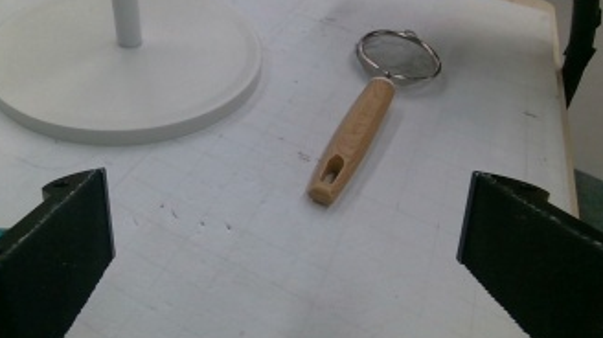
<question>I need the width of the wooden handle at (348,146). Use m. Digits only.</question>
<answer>0.021</answer>
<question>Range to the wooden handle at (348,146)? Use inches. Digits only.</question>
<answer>9.8</answer>
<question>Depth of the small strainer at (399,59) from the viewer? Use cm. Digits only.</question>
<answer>35.9</answer>
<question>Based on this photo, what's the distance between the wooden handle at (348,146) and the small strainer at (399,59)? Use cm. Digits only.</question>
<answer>15.9</answer>
